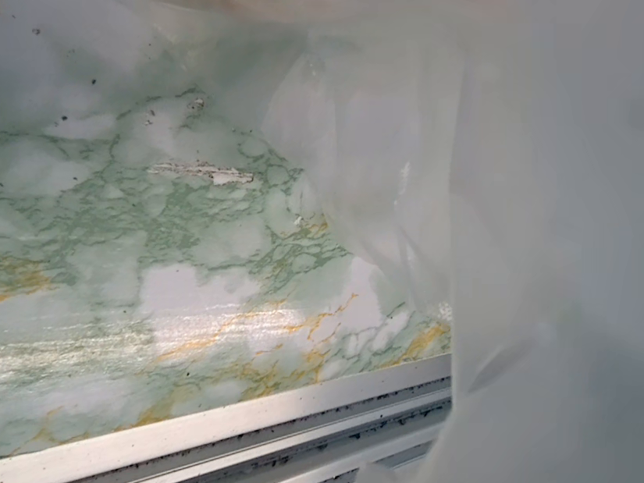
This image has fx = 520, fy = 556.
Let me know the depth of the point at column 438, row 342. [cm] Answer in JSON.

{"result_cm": 34.3}

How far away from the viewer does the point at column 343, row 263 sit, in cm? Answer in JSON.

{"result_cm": 28.3}

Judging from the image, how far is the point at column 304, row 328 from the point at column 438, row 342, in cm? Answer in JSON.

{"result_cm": 11.1}

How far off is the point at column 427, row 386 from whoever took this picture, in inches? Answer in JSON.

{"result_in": 13.7}

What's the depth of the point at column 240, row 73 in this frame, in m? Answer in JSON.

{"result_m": 0.229}

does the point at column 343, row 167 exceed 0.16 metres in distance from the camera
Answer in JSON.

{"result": true}

